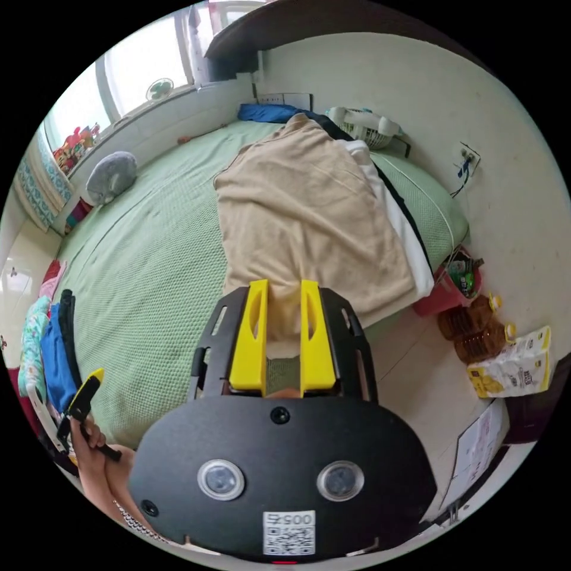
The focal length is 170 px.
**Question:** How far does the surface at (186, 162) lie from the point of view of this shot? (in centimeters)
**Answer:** 52 centimeters

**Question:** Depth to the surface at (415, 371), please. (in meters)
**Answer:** 0.52 meters

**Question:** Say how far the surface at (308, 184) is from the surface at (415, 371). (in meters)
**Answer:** 0.79 meters

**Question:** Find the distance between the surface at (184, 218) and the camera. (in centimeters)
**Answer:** 31 centimeters

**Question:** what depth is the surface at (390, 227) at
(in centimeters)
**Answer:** 17 centimeters

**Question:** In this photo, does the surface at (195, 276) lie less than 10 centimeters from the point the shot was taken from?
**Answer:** no

